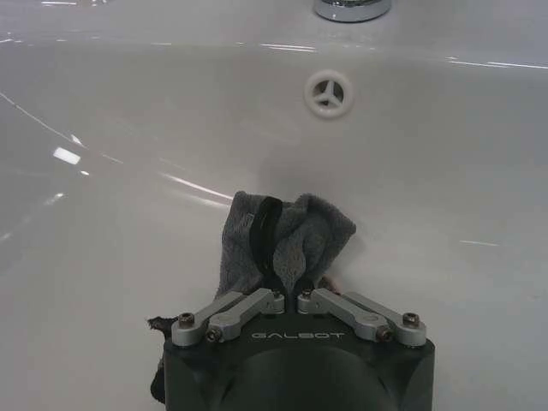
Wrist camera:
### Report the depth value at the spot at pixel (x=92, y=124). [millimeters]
It's roughly 278 mm from the lens.

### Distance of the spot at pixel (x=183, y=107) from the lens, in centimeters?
Roughly 23 cm from the viewpoint.

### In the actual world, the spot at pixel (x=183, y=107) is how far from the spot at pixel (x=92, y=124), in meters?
That's roughly 0.10 m.

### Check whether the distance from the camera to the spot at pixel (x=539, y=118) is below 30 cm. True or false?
True.

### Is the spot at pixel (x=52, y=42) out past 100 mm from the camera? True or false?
True.

